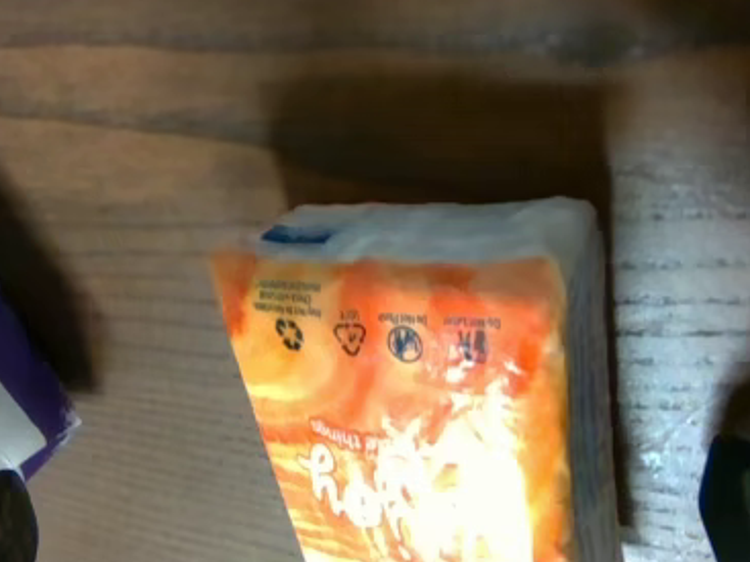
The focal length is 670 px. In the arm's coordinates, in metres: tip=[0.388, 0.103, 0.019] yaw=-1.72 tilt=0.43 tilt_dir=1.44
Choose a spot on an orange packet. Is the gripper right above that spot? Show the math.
Orange packet: at (415, 311)
Going straight down, the gripper lands at: (346, 512)
Error right in the image ≈ 0.009 m
Error up in the image ≈ 0.035 m
Image right, in the arm's axes = (cos(yaw), sin(yaw)) = (cos(-1.72), sin(-1.72)) = (-0.149, -0.989)
Image up, in the arm's axes = (-sin(yaw), cos(yaw)) = (0.989, -0.149)
Move = error right × image right + error up × image up = 0.009 × (-0.149, -0.989) + 0.035 × (0.989, -0.149) = (0.033, -0.014) m
Goal = tip + move = (0.388, 0.103) + (0.033, -0.014) = (0.421, 0.089) m
Distance to move = √(0.033² + (-0.014)²) = 0.036 m
Lined up (within 0.02 m)? 0.036 ≥ 0.02, so no
